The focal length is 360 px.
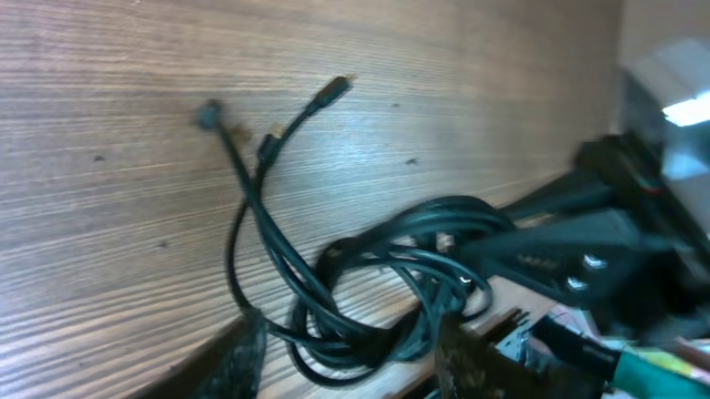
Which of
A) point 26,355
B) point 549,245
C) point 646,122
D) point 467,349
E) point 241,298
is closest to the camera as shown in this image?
point 467,349

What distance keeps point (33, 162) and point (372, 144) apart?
0.244 metres

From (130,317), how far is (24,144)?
0.382 feet

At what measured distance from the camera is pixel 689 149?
13.2 cm

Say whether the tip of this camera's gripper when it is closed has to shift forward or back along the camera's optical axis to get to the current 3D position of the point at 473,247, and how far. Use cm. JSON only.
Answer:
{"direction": "forward", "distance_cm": 8.9}

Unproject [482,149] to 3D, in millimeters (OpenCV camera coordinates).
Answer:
(163, -67, 465)

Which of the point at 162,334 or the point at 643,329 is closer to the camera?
the point at 643,329

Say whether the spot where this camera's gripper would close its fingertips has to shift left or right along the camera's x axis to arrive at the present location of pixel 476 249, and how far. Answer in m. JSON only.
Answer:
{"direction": "right", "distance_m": 0.063}

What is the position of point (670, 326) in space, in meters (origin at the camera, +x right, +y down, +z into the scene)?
(0.145, 0.058, 0.164)

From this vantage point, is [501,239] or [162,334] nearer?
[501,239]

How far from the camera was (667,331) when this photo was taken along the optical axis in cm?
16.5

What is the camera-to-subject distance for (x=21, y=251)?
0.627 feet

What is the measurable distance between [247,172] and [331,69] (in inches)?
4.43

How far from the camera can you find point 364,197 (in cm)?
34.4

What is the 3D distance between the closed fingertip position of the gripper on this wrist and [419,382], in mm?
405

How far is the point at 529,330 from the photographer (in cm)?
61.1

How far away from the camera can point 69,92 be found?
19.5 cm

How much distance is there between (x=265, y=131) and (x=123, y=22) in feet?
0.348

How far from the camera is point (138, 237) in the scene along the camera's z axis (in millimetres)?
226

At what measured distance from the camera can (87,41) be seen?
197 mm

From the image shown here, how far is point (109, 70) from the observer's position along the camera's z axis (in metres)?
0.205

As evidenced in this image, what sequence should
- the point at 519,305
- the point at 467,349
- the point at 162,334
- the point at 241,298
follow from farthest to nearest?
the point at 519,305 → the point at 241,298 → the point at 162,334 → the point at 467,349

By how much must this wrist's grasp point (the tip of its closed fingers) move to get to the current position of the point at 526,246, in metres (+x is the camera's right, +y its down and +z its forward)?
(0.084, -0.011, 0.079)

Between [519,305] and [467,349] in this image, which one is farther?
[519,305]

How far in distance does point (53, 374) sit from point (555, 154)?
684 millimetres

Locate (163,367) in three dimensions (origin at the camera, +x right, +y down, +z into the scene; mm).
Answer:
(-133, 115, 246)

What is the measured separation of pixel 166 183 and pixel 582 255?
0.244 m
